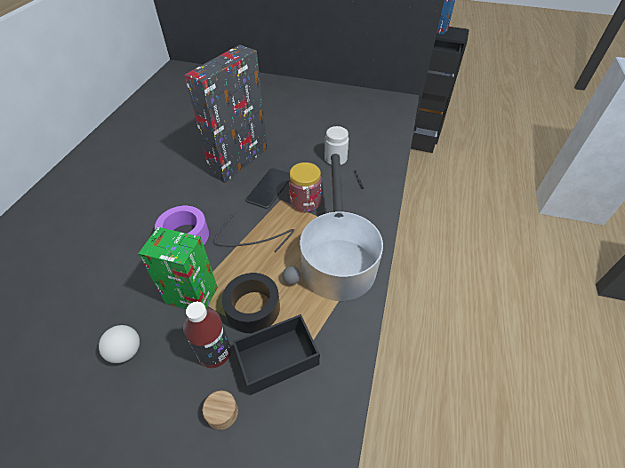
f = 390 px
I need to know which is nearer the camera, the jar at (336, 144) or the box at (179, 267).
the box
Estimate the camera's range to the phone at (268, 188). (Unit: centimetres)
about 103.2 cm
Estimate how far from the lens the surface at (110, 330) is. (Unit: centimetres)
about 71.4 cm
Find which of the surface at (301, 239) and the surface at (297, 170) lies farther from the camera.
the surface at (297, 170)
